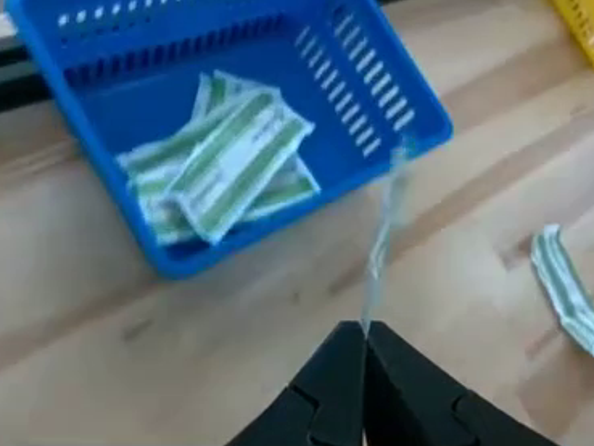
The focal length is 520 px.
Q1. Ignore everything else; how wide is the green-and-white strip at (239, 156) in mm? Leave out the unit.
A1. 34

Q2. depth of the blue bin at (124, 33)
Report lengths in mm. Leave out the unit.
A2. 219

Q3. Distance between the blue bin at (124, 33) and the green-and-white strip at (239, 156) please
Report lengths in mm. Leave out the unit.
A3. 70

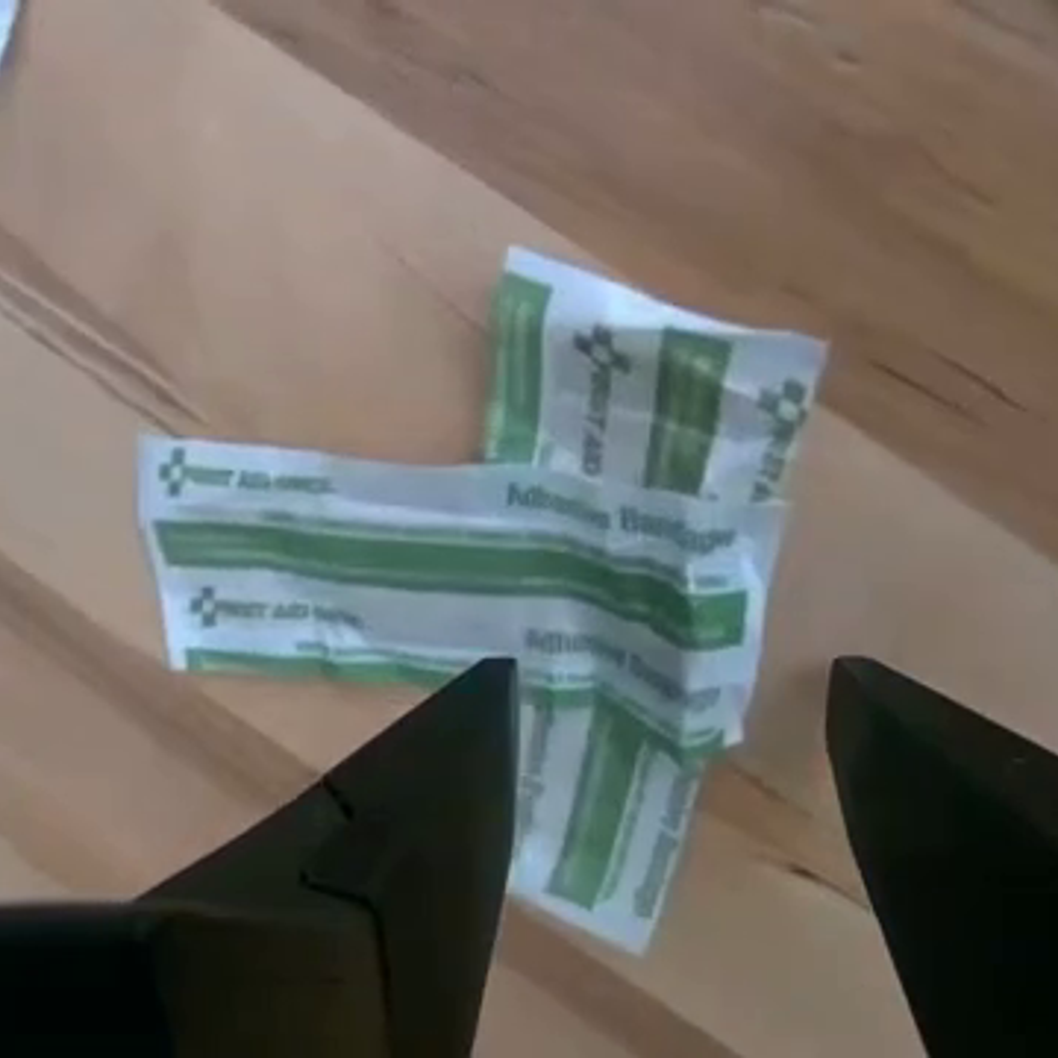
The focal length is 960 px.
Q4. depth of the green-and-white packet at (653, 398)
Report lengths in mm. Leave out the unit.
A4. 104

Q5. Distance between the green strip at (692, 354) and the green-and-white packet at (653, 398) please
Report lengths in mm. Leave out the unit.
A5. 7

